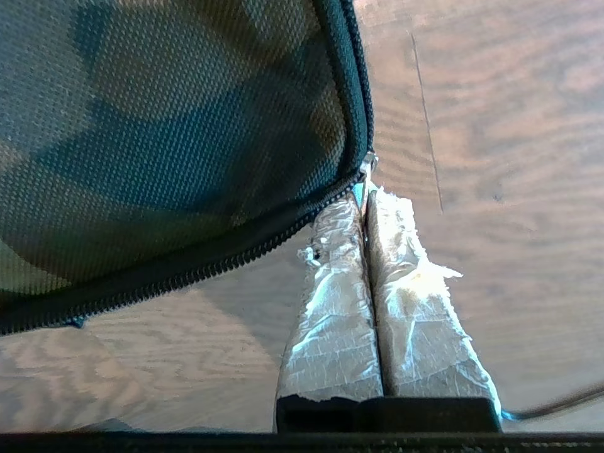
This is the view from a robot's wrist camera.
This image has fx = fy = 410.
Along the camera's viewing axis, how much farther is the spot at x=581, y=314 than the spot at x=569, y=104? 11.1 centimeters.
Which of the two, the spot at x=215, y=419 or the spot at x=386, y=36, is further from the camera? The spot at x=215, y=419.
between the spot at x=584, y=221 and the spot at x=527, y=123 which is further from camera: The spot at x=584, y=221.
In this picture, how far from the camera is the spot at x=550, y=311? 36.3 centimeters.
